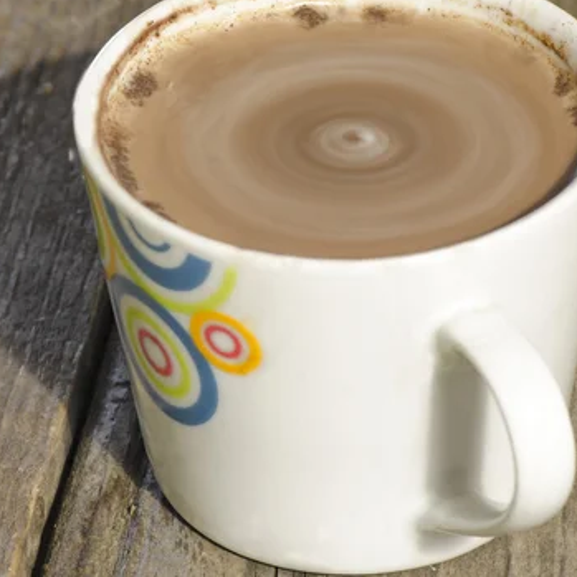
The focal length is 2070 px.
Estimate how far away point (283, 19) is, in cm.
46.1
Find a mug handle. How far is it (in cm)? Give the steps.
Pixel: (523, 427)
Opposite edges: (500, 313), (516, 531)
Size in pixels = √((516 - 500)² + (531 - 313)²) = 219 px
Real size ≈ 3.9 cm
Distance from the camera = focal length × real size / size in pixels = 2070 × 3.9 / 219 = 36.9 cm
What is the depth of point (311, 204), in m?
0.41
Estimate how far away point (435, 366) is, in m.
0.39
